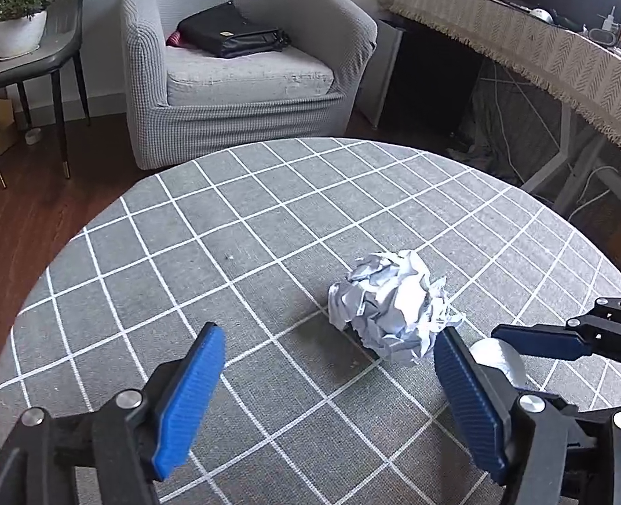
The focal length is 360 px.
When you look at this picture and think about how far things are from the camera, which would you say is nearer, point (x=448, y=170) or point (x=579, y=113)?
Point (x=448, y=170).
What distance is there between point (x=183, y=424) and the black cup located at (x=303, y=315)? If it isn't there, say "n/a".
n/a
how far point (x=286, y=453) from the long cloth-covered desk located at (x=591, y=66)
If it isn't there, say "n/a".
93.4 cm.
